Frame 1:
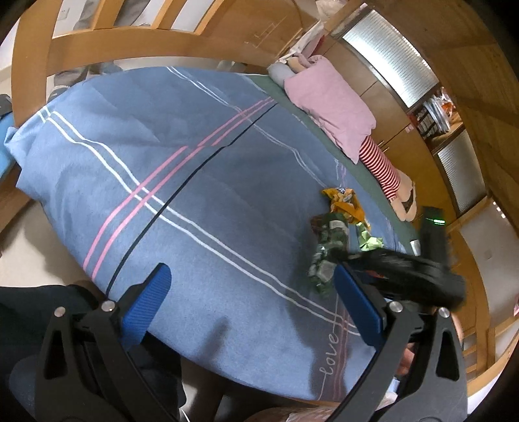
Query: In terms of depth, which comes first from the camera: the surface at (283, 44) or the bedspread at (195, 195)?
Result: I'd say the bedspread at (195, 195).
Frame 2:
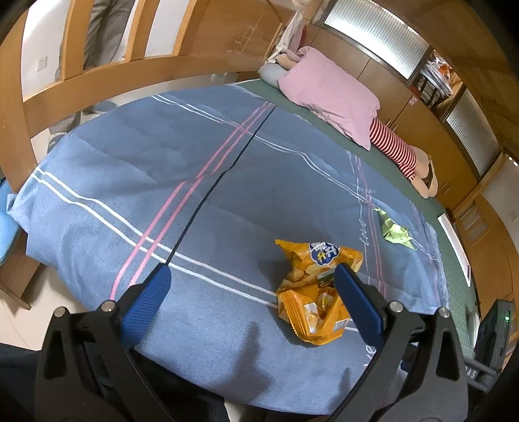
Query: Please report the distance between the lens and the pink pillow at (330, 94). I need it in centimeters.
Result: The pink pillow at (330, 94) sits about 71.7 cm away.
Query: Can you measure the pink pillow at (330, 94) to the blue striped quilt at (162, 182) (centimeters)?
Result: Straight line: 81.2 cm.
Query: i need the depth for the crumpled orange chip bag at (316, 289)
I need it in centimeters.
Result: Estimated at 18.8 cm.
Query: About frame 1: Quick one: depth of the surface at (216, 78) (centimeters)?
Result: I'd estimate 45.8 cm.
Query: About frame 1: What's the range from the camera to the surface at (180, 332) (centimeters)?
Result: I'd estimate 15.2 cm.
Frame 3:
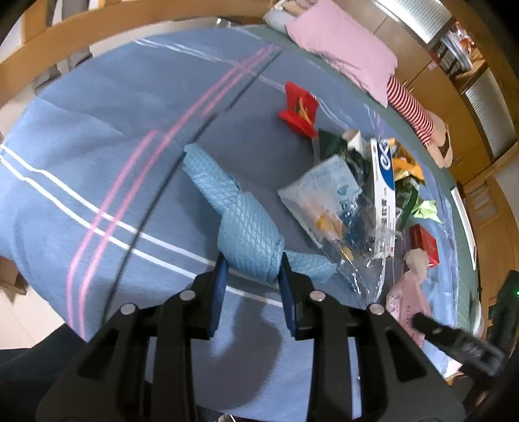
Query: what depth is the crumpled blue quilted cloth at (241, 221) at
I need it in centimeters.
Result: The camera is 10.9 cm from the crumpled blue quilted cloth at (241, 221).
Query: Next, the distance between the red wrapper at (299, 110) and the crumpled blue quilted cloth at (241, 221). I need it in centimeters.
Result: It comes to 17.7 cm.
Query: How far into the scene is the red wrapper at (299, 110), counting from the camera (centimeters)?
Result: About 21.5 cm from the camera.
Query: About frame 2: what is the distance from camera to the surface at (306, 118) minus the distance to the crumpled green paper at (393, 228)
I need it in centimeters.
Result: Roughly 29.7 cm.
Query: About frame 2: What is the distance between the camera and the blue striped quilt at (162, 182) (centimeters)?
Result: It's about 24.0 cm away.
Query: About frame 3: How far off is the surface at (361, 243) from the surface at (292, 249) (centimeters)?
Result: Just about 7.3 cm.
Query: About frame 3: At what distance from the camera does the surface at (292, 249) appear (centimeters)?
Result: 16.8 cm from the camera.
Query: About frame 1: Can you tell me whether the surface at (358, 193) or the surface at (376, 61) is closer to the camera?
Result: Going with the surface at (358, 193).
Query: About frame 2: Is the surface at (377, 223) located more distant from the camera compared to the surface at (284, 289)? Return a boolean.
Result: True
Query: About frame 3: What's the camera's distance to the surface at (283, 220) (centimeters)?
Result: About 17.7 cm.
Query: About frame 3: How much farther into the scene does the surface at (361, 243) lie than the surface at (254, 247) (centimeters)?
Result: 6.8 cm more distance.
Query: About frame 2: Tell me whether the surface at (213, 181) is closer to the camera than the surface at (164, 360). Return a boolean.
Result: False
